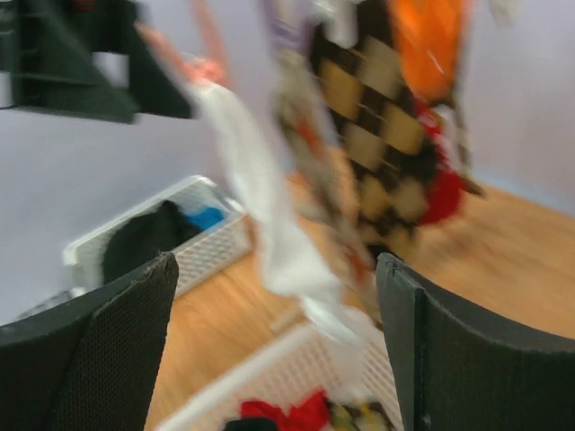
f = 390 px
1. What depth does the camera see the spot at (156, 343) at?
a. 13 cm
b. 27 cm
a
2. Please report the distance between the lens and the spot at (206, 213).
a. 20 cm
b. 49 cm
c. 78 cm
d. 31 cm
c
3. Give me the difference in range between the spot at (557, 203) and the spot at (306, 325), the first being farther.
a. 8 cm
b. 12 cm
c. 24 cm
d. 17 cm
d
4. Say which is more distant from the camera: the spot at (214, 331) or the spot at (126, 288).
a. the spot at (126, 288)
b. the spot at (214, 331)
b
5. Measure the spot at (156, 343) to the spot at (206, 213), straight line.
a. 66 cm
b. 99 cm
a
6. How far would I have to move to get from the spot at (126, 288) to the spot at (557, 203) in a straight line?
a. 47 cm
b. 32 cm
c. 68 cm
c
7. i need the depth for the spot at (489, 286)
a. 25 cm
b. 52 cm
b
